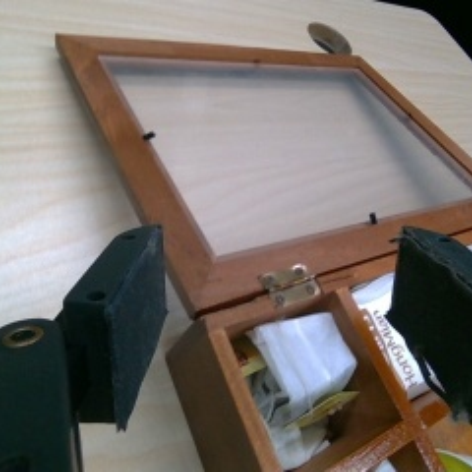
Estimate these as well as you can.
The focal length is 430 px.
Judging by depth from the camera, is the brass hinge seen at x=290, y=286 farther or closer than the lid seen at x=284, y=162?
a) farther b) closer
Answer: b) closer
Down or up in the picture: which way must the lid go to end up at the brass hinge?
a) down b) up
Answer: a) down
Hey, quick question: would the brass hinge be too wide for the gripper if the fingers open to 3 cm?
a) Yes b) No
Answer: b) No
